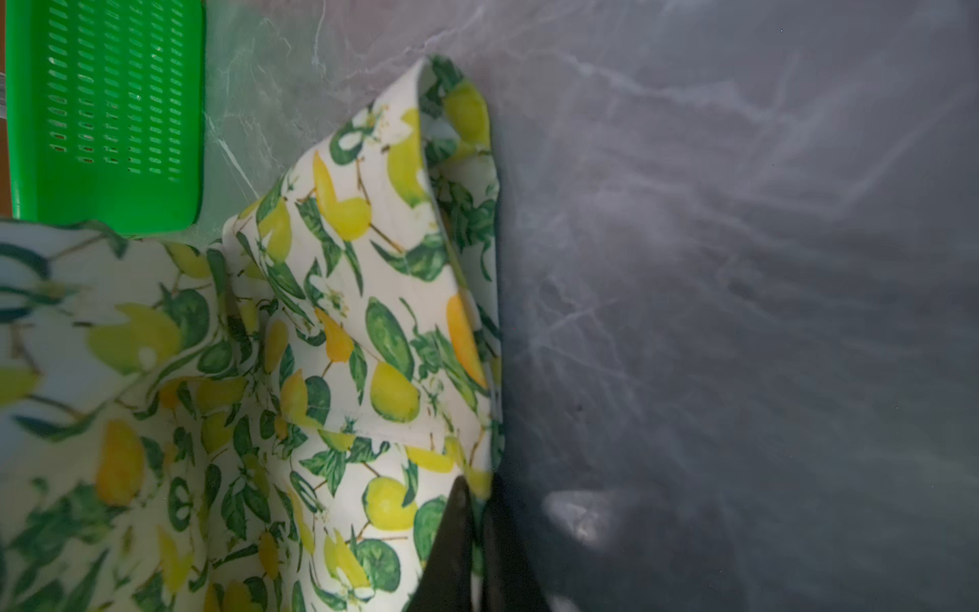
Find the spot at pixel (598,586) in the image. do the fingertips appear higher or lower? In the image, the fingertips appear higher than the spot at pixel (598,586).
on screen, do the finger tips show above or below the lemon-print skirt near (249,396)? The finger tips appear below the lemon-print skirt near (249,396) in the photo.
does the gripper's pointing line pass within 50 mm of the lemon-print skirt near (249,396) no
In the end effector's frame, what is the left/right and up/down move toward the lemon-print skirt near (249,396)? It's 10.4 cm left and 2.2 cm down.
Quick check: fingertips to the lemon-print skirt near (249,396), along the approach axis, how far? 6.2 cm more.
